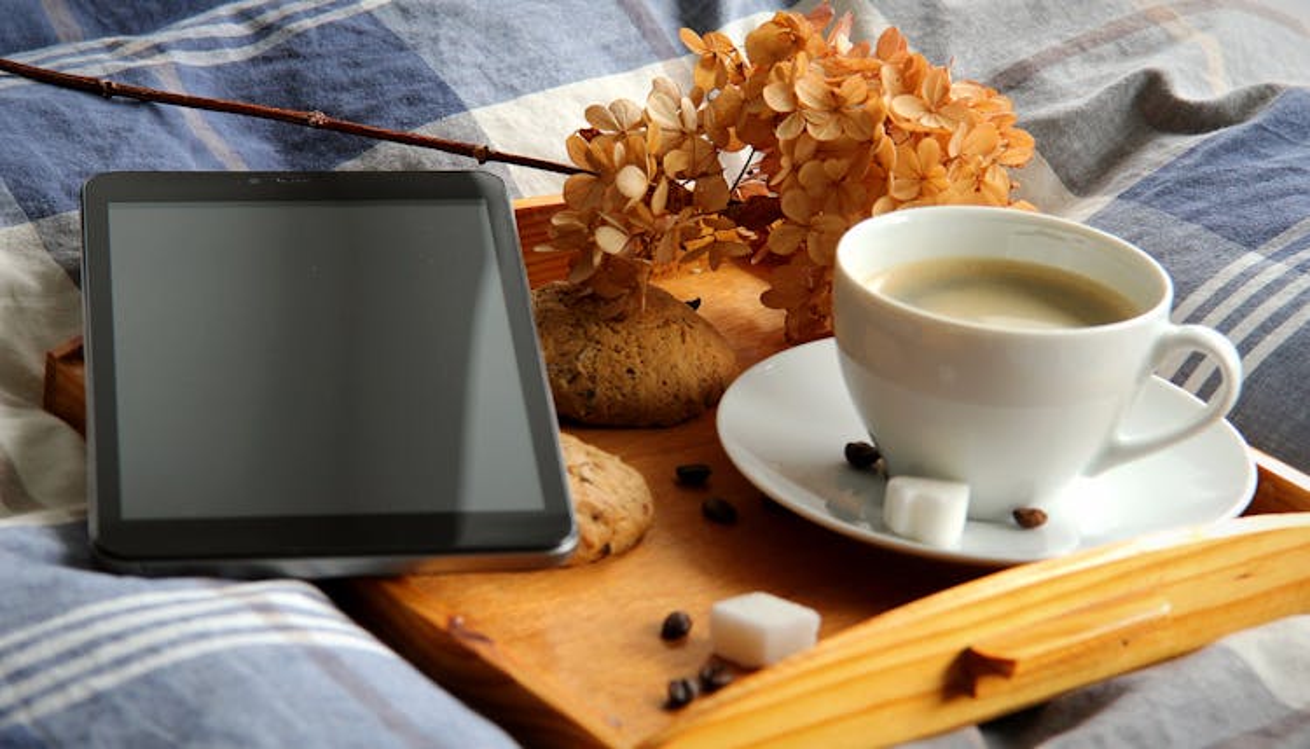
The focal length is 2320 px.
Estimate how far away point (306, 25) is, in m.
0.92
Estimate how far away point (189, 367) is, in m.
0.66
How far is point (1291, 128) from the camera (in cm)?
97.0
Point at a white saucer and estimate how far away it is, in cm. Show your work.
Location: (839, 496)
Edge pixels: (718, 433), (1247, 501)
Size in pixels = √((1247 - 718)² + (501 - 433)²) = 533 px
True size ≈ 15.6 cm
Distance from the camera = focal length · true size / size in pixels = 2320 · 15.6 / 533 = 67.9 cm
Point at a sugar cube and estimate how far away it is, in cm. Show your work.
Location: (760, 629)
Edge pixels: (710, 629), (818, 627)
Size in pixels = √((818 - 710)² + (629 - 627)²) = 108 px
True size ≈ 2.8 cm
Distance from the camera = focal length · true size / size in pixels = 2320 · 2.8 / 108 = 60.1 cm
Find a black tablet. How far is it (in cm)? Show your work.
Location: (313, 377)
Edge pixels: (86, 315), (558, 444)
Size in pixels = √((558 - 86)² + (444 - 315)²) = 489 px
True size ≈ 13.9 cm
Distance from the camera = focal length · true size / size in pixels = 2320 · 13.9 / 489 = 65.9 cm
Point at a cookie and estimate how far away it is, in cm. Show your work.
Location: (629, 358)
Edge pixels: (538, 337), (730, 381)
Size in pixels = √((730 - 538)² + (381 - 337)²) = 197 px
True size ≈ 6.2 cm
Distance from the camera = focal length · true size / size in pixels = 2320 · 6.2 / 197 = 73.0 cm
